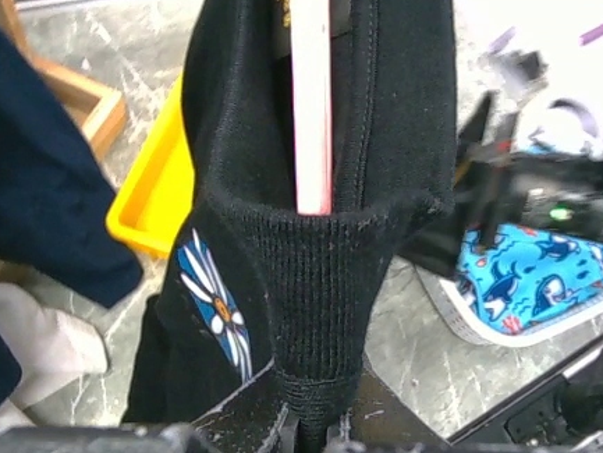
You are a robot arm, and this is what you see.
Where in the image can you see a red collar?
Not in view.
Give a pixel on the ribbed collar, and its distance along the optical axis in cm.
315,304, 7.7 cm
